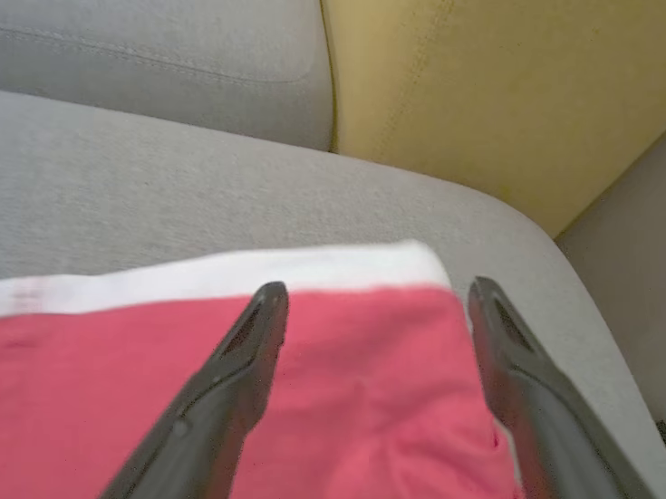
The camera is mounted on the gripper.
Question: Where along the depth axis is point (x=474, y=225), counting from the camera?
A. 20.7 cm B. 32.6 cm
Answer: B

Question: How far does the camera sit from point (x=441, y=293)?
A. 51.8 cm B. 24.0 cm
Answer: B

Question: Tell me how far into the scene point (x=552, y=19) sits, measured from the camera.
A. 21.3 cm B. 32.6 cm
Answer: B

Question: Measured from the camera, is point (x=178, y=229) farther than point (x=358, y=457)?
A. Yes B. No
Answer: A

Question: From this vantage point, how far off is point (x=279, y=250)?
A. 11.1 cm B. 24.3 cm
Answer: B

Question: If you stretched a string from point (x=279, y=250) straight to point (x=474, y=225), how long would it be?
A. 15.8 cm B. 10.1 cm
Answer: A

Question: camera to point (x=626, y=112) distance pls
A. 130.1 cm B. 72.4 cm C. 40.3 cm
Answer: C

